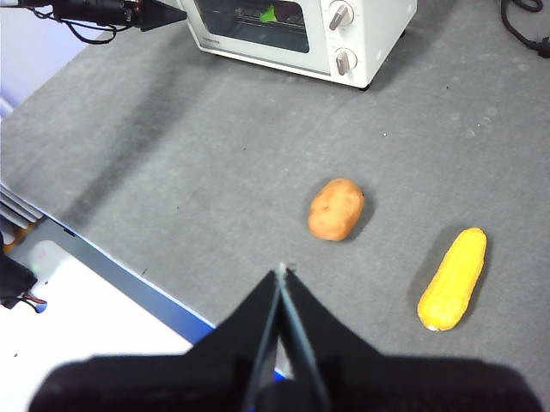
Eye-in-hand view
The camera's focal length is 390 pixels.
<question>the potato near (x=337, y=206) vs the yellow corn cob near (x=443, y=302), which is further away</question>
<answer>Of the potato near (x=337, y=206) and the yellow corn cob near (x=443, y=302), the camera is farther from the potato.</answer>
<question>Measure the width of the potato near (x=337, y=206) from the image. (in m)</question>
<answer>From the image, the width of the potato near (x=337, y=206) is estimated at 0.062 m.</answer>
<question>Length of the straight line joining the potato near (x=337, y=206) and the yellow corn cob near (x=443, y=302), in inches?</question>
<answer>The 3D distance between the potato near (x=337, y=206) and the yellow corn cob near (x=443, y=302) comes to 6.3 in.</answer>
